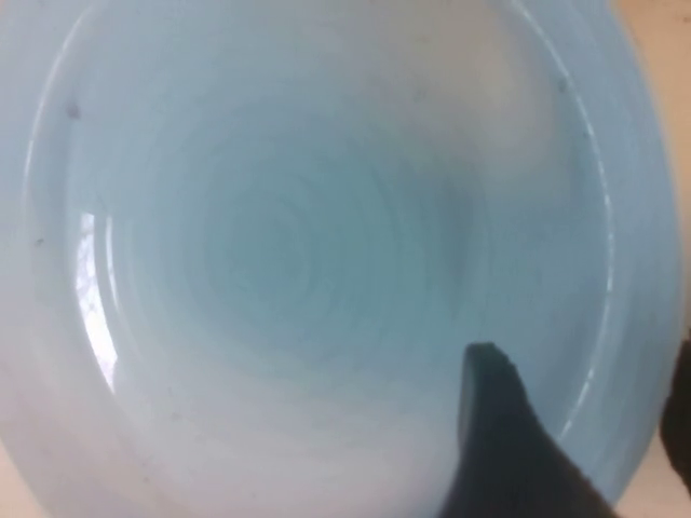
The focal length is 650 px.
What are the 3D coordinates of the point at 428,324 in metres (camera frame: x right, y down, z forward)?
(0.022, 0.014, 0.157)

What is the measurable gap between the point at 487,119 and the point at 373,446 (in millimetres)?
85

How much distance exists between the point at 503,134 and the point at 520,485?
9.3 centimetres

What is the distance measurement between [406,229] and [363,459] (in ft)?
0.20

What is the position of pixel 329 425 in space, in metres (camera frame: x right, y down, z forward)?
(-0.002, 0.042, 0.171)

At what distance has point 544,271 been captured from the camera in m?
0.14

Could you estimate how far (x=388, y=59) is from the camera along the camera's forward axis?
155 mm

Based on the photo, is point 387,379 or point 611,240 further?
point 387,379

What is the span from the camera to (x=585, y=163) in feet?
0.46

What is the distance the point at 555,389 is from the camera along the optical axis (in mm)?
146

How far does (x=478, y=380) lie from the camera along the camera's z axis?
99 mm

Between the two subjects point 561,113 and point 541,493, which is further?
point 561,113

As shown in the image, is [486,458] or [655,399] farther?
[655,399]

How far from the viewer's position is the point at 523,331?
0.485 ft

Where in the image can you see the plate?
[303,248]

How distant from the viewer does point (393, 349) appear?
161 mm

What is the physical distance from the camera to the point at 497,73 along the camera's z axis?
0.15 meters
